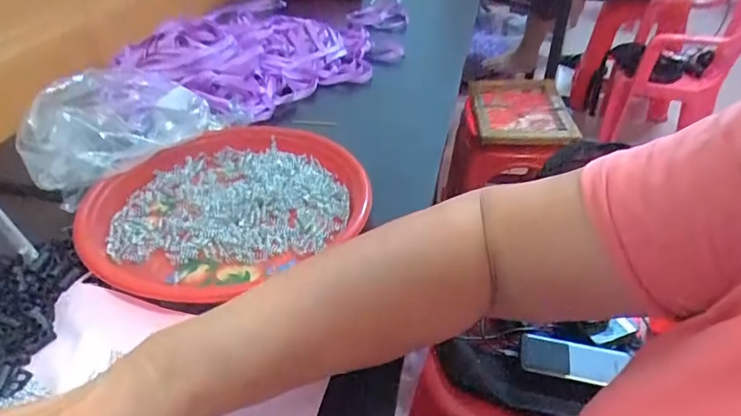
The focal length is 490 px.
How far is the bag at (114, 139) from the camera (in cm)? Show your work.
Opposite edges: (16, 149), (250, 118)
True size ≈ 23.5 cm
Size in the image = sqrt((250 - 16)^2 + (149 - 118)^2) = 236 px
Depth = focal length * true size / size in the image = 490 * 23.5 / 236 = 48.8 cm
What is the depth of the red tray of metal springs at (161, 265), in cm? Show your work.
Opposite edges: (94, 275), (350, 153)
True size ≈ 25.0 cm
Size in the image = sqrt((350 - 94)^2 + (275 - 153)^2) = 284 px
Depth = focal length * true size / size in the image = 490 * 25.0 / 284 = 43.1 cm
